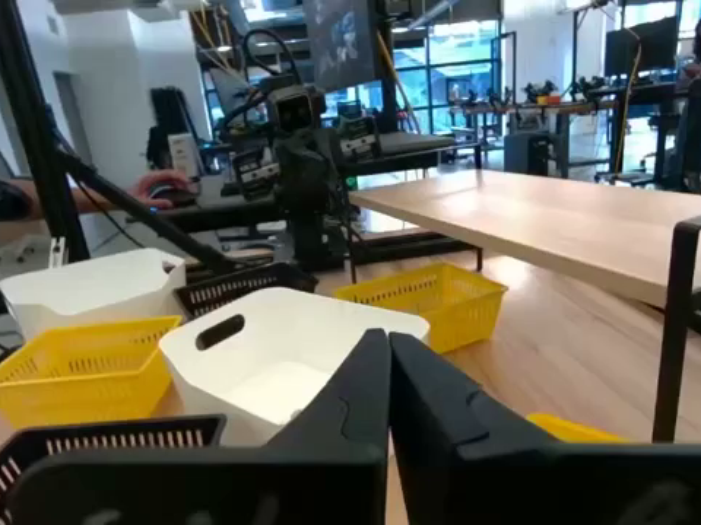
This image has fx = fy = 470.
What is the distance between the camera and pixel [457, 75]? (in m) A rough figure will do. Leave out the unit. 3.8
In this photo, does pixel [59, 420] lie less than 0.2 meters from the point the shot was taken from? No
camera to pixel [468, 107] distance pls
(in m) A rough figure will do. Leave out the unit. 3.7
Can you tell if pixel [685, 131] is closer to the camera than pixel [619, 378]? No
